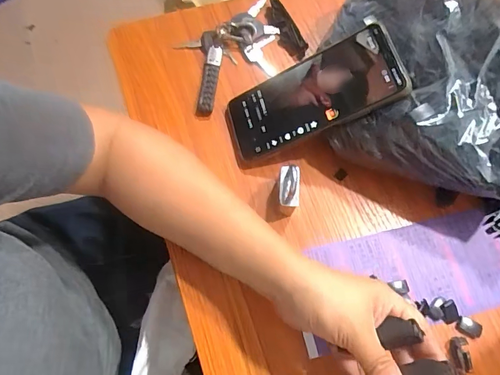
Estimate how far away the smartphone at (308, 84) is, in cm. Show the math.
Edges: (231, 134), (397, 54)
True size across the view ≈ 17.9 cm
Size in pixels = √((397 − 231)² + (134 − 54)²) = 184 px
Focal length ≈ 380 px
Distance from the camera = focal length × true size ÷ size in pixels = 380 × 17.9 ÷ 184 = 37.0 cm
